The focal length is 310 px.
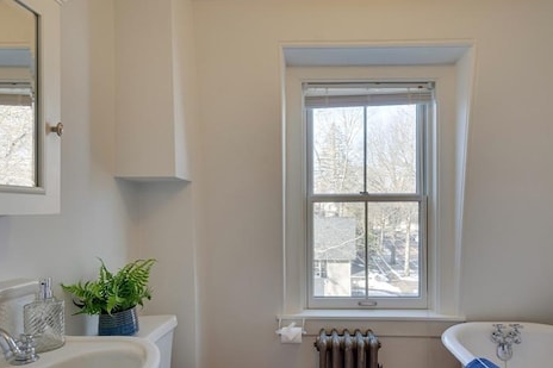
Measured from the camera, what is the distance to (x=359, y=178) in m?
1.89

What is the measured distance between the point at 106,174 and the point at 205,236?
0.57 metres

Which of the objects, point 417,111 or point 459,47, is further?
point 417,111

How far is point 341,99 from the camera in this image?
1878 millimetres

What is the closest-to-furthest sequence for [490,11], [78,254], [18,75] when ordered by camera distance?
[18,75] < [78,254] < [490,11]

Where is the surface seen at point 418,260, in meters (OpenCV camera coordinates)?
(0.89, 0.47, 1.83)

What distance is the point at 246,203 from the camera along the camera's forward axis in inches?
69.5

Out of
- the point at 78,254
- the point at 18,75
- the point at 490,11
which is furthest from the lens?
the point at 490,11

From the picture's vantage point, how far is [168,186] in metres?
1.65

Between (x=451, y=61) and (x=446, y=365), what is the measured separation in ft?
5.73

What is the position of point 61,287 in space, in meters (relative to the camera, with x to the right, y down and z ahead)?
(-0.76, 0.38, 1.22)

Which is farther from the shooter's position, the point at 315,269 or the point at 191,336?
the point at 315,269

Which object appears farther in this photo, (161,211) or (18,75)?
(161,211)

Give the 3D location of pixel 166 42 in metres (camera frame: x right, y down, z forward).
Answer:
(-0.48, -0.63, 1.50)

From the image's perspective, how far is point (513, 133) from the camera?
5.11 feet

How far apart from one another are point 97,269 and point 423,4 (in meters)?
1.99

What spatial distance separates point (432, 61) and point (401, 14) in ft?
1.09

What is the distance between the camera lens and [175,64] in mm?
1519

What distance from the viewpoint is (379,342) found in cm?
159

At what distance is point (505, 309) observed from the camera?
5.27ft

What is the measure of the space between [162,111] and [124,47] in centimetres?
33

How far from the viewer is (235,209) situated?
1.77 meters

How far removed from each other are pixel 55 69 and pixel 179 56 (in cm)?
58
